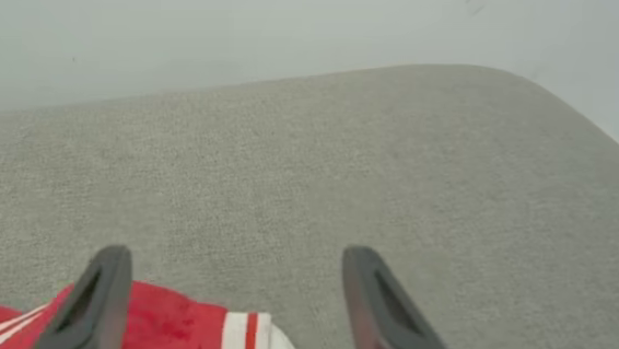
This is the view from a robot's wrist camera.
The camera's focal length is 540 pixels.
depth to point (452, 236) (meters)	0.295
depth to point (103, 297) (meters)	0.088
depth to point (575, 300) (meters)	0.269
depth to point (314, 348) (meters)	0.229
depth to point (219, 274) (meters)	0.258
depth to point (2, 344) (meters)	0.204
